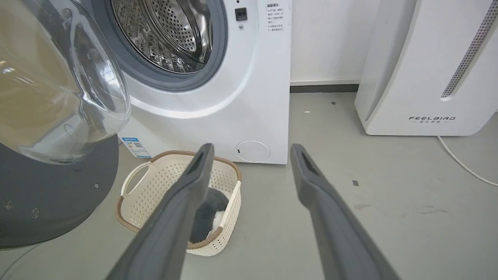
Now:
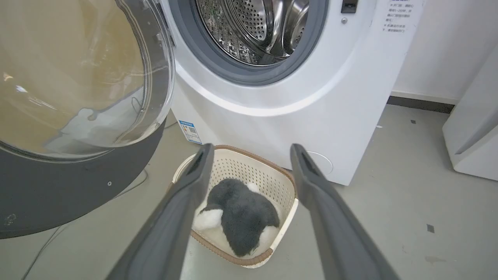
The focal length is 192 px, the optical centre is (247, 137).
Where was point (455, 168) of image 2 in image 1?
[367, 133]
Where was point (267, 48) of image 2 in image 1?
[200, 58]
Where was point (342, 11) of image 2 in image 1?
[237, 19]
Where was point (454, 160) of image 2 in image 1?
[365, 126]
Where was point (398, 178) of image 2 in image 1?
[327, 150]
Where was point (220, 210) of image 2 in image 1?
hidden
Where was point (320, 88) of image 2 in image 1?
[240, 84]
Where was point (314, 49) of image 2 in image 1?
[226, 52]
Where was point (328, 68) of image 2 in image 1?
[240, 66]
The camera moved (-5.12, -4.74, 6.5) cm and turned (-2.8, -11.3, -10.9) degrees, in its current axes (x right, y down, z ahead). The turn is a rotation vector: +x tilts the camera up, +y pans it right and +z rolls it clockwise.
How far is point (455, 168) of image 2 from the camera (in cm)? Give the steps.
In image 1: (367, 133)
Lens distortion: too large to triangulate
Depth by eye ≈ 56.3 cm
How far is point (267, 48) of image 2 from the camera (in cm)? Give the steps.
In image 1: (200, 58)
Lens distortion: small
Corrected for the turn = (200, 58) rotated by (2.8, 11.3, 10.9) degrees = (254, 45)
Shift in x = 254 − 267 = -13 px
Pixels from centre = 254 − 247 = 7 px
Depth = (focal length × move right − pixels from centre × move ahead) ÷ shift = (192 × (-5.12) − 7 × 6.5) ÷ (-13) = (-983.04 − 45.5) ÷ (-13) = -1028.54 ÷ (-13) = 79.1 cm
